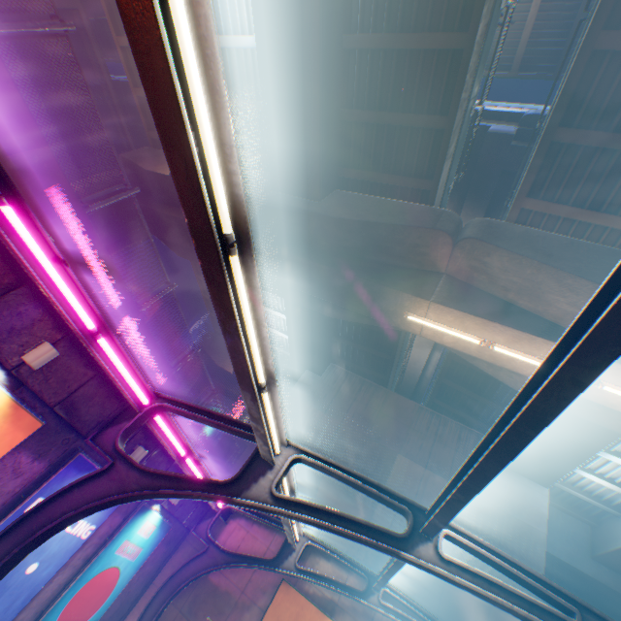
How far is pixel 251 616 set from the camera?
1062 centimetres

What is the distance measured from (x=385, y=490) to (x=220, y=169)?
5573mm

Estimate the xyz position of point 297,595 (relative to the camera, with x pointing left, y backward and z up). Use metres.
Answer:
(0.44, -10.34, -9.49)

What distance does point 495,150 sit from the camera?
1947 centimetres

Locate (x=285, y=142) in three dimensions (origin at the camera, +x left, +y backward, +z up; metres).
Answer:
(0.80, -10.09, 5.47)

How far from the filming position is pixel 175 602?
10.9 metres

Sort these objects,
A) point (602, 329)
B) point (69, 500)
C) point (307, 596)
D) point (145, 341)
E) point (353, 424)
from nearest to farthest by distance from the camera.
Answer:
point (602, 329), point (69, 500), point (145, 341), point (307, 596), point (353, 424)

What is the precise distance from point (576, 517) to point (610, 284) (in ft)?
66.4

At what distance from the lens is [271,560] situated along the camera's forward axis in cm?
1052

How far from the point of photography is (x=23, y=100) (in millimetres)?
4273

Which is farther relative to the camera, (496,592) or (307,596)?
(307,596)

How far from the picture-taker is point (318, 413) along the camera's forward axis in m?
16.0

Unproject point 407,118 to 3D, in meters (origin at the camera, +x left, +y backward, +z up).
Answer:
(-2.83, -9.12, 5.63)

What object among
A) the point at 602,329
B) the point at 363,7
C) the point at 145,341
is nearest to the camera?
the point at 602,329

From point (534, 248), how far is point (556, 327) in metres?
2.14

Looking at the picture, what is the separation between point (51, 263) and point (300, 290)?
8183 millimetres

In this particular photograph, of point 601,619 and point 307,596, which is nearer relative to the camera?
point 601,619

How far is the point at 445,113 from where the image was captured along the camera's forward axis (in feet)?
29.3

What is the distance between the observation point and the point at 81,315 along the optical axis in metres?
4.87

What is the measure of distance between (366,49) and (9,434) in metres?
12.0

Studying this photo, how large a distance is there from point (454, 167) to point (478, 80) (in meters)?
2.51

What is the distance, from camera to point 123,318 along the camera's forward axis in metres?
6.71
